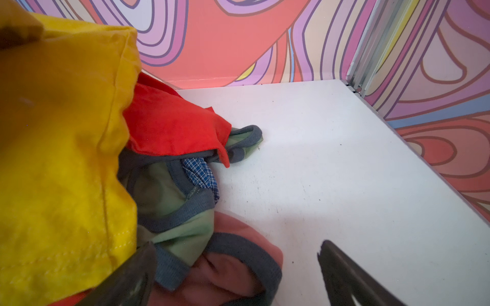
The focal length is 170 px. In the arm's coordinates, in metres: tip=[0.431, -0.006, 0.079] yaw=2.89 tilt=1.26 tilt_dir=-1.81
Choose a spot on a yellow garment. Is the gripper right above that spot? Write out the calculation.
Yellow garment: at (79, 243)
Spot straight below the gripper: (236, 273)
Gap right in the picture ≈ -0.081 m
Gap up in the picture ≈ 0.001 m
Picture right, in the arm's axes = (cos(yaw), sin(yaw)) = (cos(2.89), sin(2.89)) = (-0.969, 0.249)
Picture up, in the arm's axes = (-sin(yaw), cos(yaw)) = (-0.249, -0.969)
Move = gap right × picture right + gap up × picture up = -0.081 × (-0.969, 0.249) + 0.001 × (-0.249, -0.969) = (0.078, -0.021) m
Target = tip + move = (0.431, -0.006) + (0.078, -0.021) = (0.509, -0.027) m
Distance to move = √(0.078² + (-0.021)²) = 0.081 m
Lined up (within 0.02 m)? 0.081 ≥ 0.02, so no
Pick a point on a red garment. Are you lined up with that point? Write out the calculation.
Red garment: at (172, 128)
Spot straight below the gripper: (236, 273)
Gap right in the picture ≈ -0.058 m
Gap up in the picture ≈ 0.100 m
Picture right, in the arm's axes = (cos(yaw), sin(yaw)) = (cos(2.89), sin(2.89)) = (-0.969, 0.249)
Picture up, in the arm's axes = (-sin(yaw), cos(yaw)) = (-0.249, -0.969)
Move = gap right × picture right + gap up × picture up = -0.058 × (-0.969, 0.249) + 0.100 × (-0.249, -0.969) = (0.031, -0.111) m
Target = tip + move = (0.431, -0.006) + (0.031, -0.111) = (0.462, -0.117) m
Distance to move = √(0.031² + (-0.111)²) = 0.115 m
Lined up (within 0.02 m)? 0.115 ≥ 0.02, so no
